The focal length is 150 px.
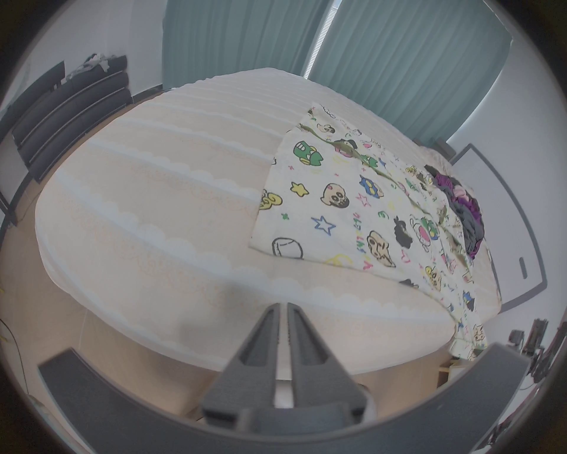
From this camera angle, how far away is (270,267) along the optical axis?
120 mm

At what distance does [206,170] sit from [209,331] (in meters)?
0.152

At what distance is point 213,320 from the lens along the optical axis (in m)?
0.091

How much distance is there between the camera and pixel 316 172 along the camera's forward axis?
0.655ft

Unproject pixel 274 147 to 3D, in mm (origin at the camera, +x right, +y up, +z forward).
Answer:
(-11, 116, 210)

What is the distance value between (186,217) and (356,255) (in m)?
0.167

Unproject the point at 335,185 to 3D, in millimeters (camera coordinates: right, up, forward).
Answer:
(71, 56, 197)

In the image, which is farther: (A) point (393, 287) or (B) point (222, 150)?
(B) point (222, 150)

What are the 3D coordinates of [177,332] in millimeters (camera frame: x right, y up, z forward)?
(-72, -72, 79)

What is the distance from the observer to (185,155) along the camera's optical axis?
0.154 meters

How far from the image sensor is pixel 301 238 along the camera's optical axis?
0.141 m

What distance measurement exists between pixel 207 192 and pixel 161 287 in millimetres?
92

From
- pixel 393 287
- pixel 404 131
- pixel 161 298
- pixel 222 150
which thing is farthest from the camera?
pixel 404 131

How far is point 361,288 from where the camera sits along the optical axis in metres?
0.134

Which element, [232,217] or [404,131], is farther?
[404,131]

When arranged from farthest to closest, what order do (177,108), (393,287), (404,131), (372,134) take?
(404,131) → (372,134) → (177,108) → (393,287)

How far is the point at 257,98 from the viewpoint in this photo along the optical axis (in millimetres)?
321

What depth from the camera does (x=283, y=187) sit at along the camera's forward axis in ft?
0.542

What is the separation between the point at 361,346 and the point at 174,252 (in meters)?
0.179

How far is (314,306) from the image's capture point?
0.375ft

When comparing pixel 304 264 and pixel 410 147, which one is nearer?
pixel 304 264

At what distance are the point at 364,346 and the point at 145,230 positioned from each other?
0.217m

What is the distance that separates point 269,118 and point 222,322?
329mm
